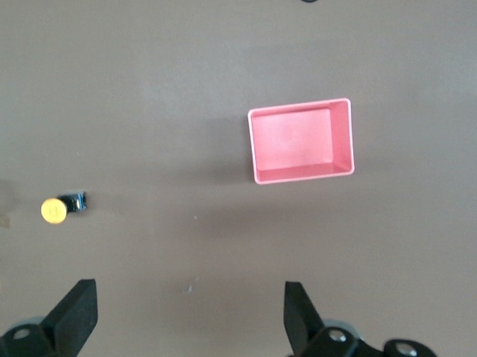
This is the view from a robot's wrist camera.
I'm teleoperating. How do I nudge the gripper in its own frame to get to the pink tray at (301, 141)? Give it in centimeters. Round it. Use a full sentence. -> Move the gripper 16 cm to the right, 7 cm up and 37 cm forward.
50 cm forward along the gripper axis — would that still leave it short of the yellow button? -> no
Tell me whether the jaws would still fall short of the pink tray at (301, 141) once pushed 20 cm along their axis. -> yes
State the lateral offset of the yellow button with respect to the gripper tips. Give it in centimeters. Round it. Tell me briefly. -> 23 cm to the left, roughly.
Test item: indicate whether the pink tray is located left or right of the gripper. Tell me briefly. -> Right, as far as I can tell.
